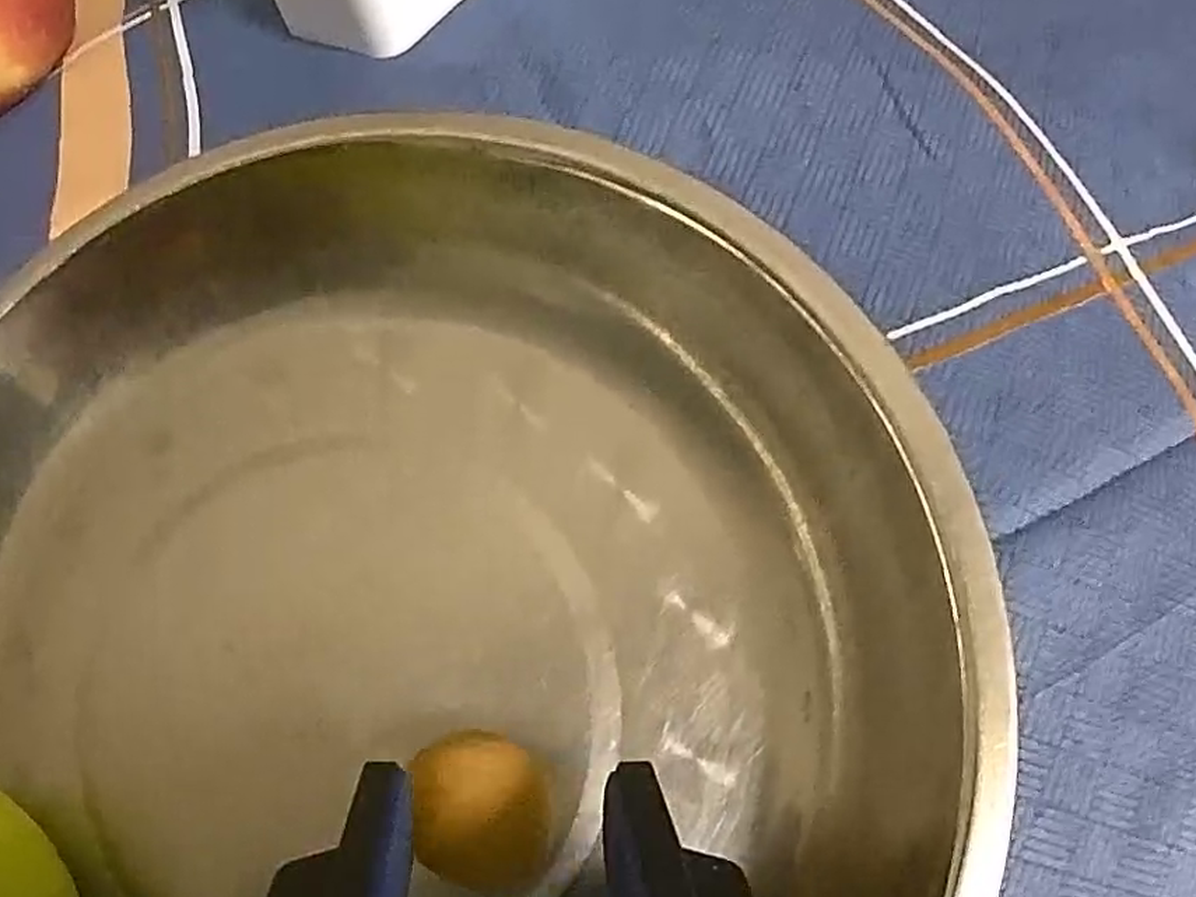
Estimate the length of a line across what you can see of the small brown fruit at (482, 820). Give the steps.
Physical size ~ 2.7 cm
Edges: (477, 730), (486, 893)
Apparent size = sqrt((486 - 477)**2 + (893 - 730)**2) = 163 px
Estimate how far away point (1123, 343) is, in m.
0.149
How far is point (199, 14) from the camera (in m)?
0.232
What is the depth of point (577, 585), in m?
0.158
